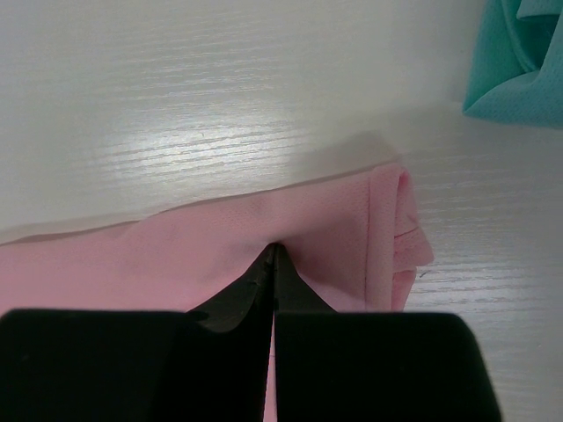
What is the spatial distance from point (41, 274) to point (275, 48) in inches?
6.29

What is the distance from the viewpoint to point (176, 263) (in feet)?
0.519

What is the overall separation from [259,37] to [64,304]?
164mm

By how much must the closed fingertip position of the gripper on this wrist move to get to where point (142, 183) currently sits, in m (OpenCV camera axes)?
(-0.059, -0.030, 0.003)

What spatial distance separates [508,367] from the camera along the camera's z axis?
0.489 ft

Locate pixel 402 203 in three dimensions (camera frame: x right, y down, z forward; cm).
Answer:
(4.3, -0.2, 13.2)

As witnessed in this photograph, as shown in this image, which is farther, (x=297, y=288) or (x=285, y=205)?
(x=285, y=205)

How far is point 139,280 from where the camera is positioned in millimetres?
165

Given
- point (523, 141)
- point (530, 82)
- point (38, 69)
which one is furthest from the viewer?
point (38, 69)

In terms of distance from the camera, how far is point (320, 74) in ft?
0.416

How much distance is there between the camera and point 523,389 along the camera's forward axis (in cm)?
15.1

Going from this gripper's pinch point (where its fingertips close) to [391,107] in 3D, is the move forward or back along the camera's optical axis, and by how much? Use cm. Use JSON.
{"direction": "back", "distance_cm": 2.3}

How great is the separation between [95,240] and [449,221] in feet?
0.518

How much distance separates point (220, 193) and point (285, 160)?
32 millimetres

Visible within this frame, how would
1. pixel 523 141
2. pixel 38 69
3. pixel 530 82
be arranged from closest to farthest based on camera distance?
pixel 530 82, pixel 523 141, pixel 38 69

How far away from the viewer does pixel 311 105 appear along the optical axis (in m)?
0.131

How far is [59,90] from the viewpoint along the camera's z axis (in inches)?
5.76

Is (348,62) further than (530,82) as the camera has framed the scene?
Yes

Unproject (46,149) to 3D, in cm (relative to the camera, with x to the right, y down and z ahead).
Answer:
(-11.1, -2.7, 15.6)

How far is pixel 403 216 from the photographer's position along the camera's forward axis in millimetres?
133

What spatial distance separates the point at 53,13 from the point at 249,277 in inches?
5.22

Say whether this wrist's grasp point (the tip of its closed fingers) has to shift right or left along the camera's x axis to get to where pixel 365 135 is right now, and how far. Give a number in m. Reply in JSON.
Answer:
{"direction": "right", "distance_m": 0.035}

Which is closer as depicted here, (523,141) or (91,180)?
(523,141)

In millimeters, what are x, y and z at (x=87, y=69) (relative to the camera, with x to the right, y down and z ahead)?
(-83, -58, 141)

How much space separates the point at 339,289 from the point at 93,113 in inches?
5.10

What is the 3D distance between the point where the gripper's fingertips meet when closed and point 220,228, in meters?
0.026

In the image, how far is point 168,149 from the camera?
0.478ft
